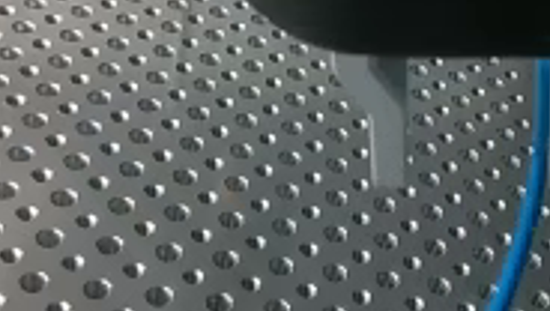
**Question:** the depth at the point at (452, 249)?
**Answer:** Roughly 354 mm.

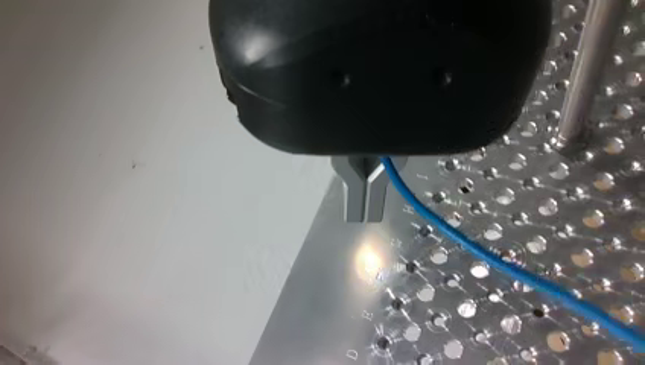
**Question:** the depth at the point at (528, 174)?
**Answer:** Roughly 234 mm.

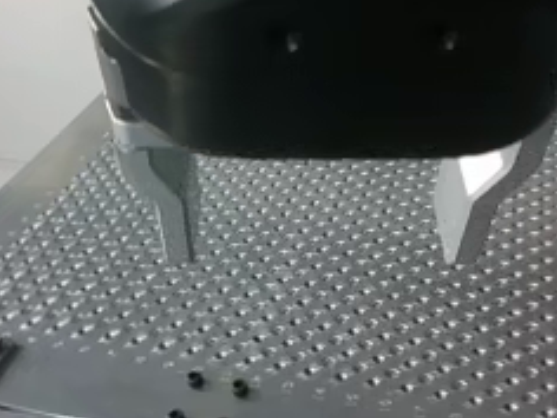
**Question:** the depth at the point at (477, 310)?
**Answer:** Roughly 489 mm.

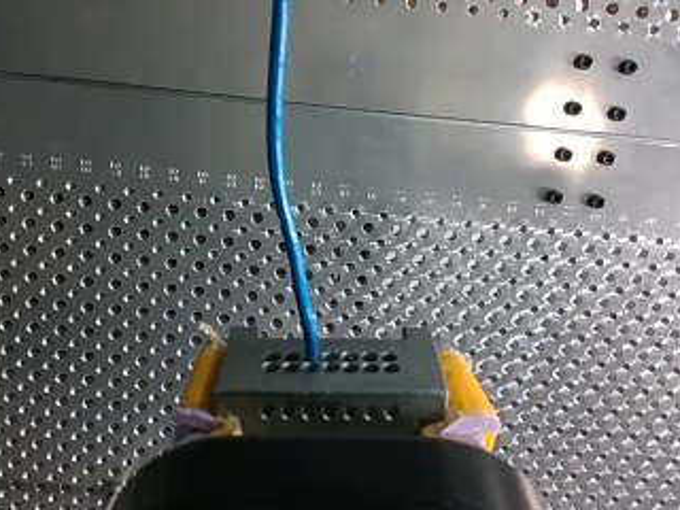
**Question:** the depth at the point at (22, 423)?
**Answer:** Roughly 495 mm.

